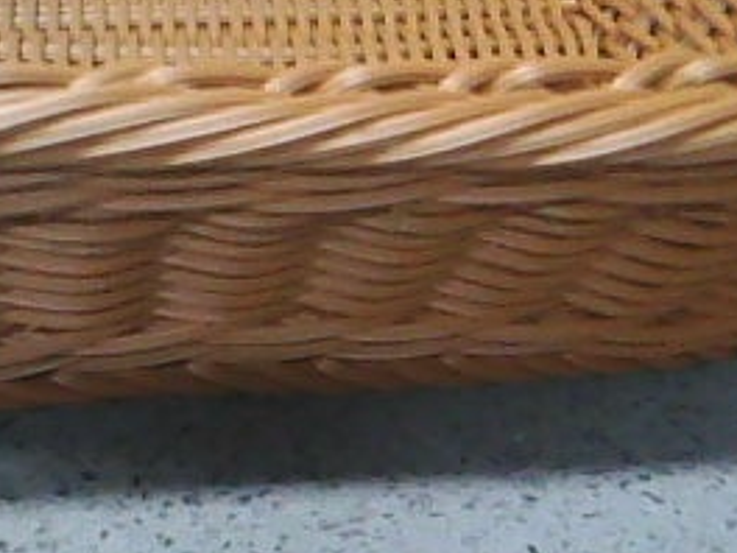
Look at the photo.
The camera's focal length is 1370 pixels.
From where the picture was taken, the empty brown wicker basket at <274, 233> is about 17.2 cm away.
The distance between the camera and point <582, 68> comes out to 16.5 cm.
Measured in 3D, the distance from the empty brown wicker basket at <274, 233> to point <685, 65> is 5.3 cm.
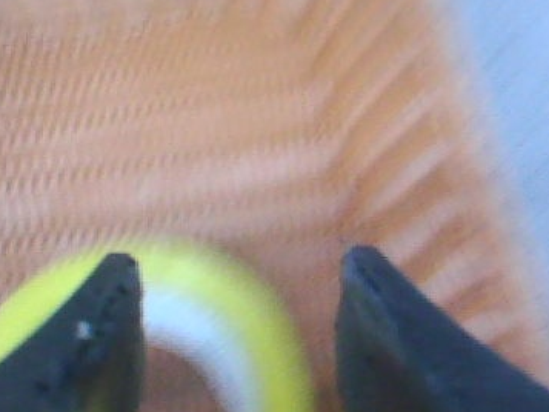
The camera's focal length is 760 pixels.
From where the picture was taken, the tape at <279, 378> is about 25.2 cm away.
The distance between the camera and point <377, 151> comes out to 31.2 cm.
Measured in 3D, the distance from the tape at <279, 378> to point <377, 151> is 10.6 cm.
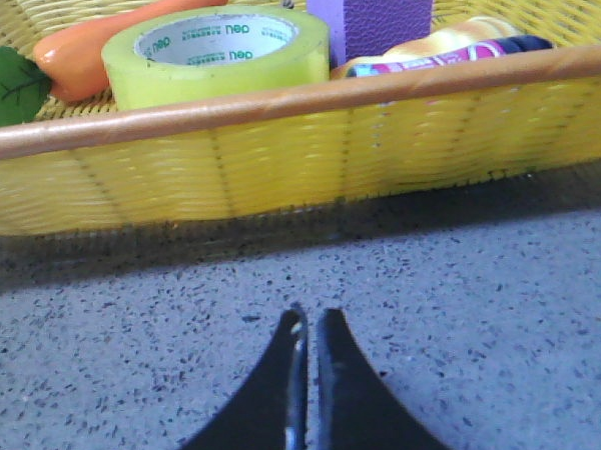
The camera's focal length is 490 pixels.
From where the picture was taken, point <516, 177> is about 22.8 cm away.
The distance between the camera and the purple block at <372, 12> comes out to 28.8 cm.
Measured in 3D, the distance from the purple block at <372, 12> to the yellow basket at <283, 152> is 16.1 cm.
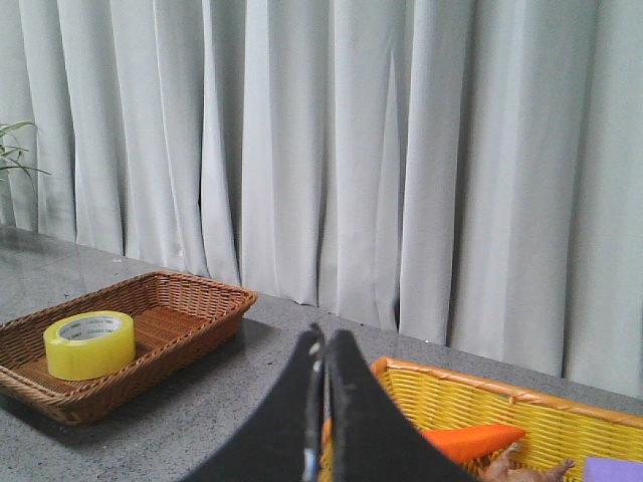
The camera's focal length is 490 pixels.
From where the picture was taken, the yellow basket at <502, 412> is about 52.2 cm away.
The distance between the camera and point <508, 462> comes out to 47.0 cm.
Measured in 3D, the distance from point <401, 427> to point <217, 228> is 89.5 cm.
